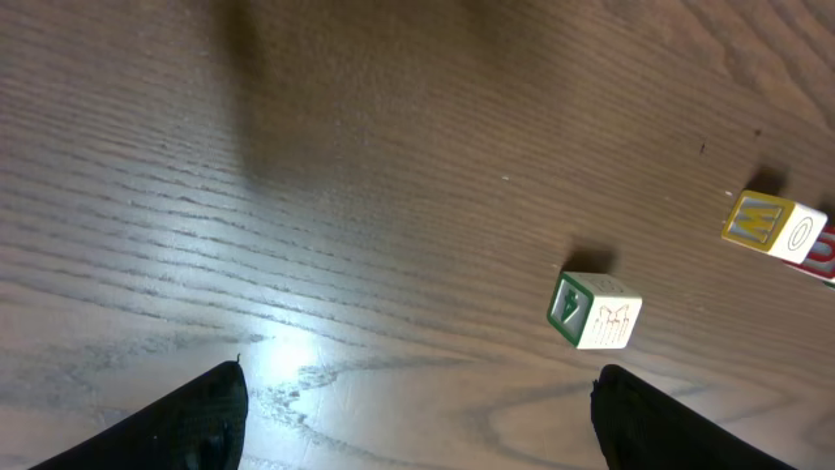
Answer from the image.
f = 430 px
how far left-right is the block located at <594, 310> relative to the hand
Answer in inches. right: 3.3
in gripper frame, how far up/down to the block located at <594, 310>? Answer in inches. down: 1.9
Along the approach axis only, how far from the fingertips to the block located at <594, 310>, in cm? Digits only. 9.5
